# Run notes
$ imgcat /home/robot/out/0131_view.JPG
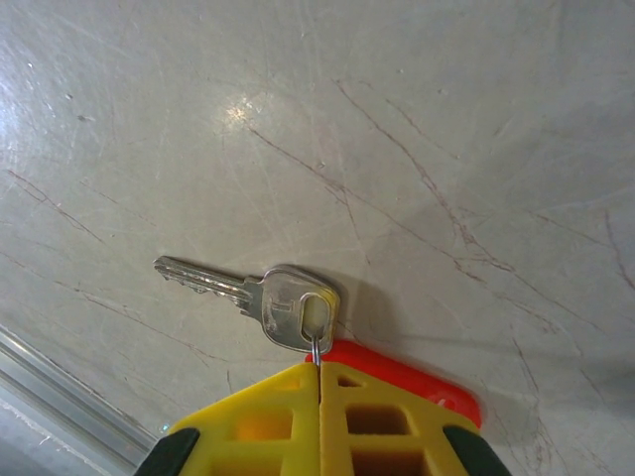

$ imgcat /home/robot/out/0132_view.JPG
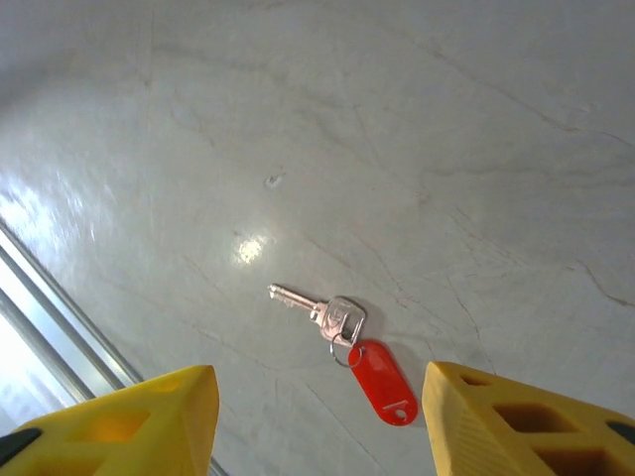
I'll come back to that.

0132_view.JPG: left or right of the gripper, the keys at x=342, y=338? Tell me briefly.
Going by the photo, right.
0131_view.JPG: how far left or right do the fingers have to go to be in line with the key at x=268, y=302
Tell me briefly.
Looks like 1.3 centimetres left.
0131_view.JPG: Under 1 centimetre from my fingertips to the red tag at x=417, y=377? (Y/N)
N
